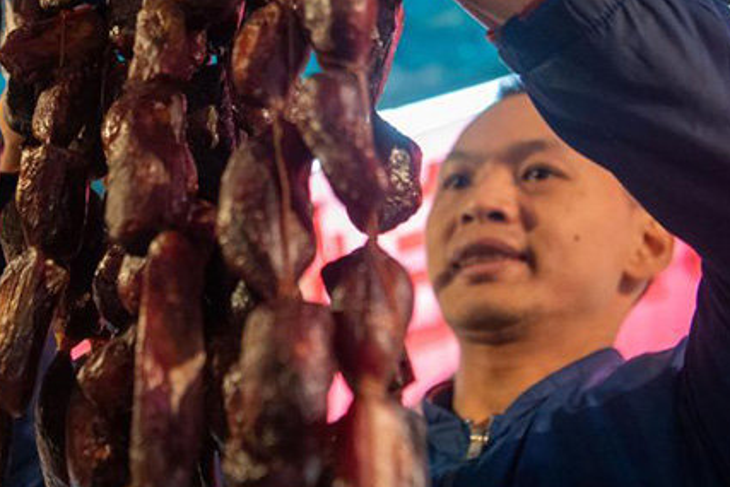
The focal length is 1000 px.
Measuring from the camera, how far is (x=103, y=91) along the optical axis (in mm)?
671

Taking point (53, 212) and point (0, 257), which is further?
point (0, 257)

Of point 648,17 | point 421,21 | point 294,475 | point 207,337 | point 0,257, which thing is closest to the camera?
point 294,475

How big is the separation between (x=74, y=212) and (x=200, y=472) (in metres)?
0.18

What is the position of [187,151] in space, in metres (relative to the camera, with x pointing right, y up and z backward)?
(-0.10, 0.05, -0.53)

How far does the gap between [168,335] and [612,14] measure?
40cm

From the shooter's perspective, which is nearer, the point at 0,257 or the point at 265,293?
the point at 265,293

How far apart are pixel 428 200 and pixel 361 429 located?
160 cm

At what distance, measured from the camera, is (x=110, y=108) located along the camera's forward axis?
0.60 metres

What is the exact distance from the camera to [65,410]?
1.91ft

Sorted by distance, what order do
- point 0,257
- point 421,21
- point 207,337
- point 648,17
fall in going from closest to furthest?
point 207,337 → point 648,17 → point 0,257 → point 421,21

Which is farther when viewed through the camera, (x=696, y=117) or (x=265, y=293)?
(x=696, y=117)

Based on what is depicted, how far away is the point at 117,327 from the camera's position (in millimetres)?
589

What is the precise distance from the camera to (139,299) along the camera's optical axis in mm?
514

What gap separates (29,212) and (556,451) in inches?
28.5

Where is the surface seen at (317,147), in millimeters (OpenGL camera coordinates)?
(-23, 45, -469)

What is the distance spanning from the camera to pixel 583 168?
1.52 meters

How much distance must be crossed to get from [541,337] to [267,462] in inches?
41.8

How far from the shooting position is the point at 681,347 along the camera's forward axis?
1.23 meters

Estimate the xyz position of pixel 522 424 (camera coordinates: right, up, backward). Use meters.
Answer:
(0.18, -0.21, -1.21)

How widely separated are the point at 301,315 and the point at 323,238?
63.2 inches

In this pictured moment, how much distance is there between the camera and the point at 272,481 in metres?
0.43

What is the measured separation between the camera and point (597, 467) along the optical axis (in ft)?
3.63
